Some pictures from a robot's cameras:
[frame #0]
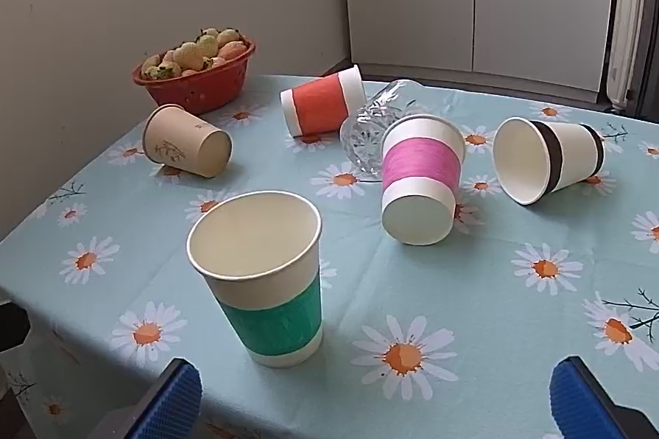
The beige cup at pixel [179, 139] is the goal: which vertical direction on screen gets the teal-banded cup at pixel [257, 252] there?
up

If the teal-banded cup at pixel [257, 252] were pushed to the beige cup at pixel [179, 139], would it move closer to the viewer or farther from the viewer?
farther

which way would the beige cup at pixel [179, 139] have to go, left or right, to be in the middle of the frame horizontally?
right

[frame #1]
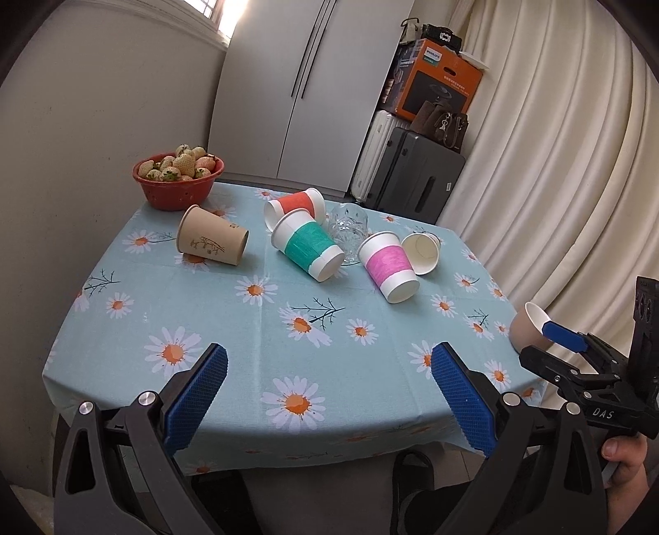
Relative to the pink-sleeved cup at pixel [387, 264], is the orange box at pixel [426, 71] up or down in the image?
up

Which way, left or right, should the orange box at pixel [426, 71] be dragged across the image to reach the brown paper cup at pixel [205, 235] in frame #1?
left

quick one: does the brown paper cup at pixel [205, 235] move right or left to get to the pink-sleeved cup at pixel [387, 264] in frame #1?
right

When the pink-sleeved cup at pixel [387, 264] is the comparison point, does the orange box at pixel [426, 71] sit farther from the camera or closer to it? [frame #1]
farther

